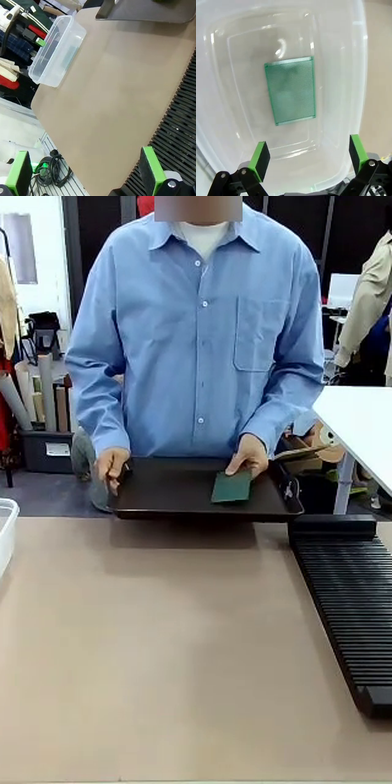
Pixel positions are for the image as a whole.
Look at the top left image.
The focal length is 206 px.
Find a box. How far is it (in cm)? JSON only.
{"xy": [56, 51], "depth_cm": 81.6}
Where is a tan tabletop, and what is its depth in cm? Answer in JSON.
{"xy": [127, 79], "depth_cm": 57.5}
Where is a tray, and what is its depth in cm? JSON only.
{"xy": [155, 6], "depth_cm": 47.8}
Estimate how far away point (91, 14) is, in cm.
92.2
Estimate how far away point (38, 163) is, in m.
1.08
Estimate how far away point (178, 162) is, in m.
0.34
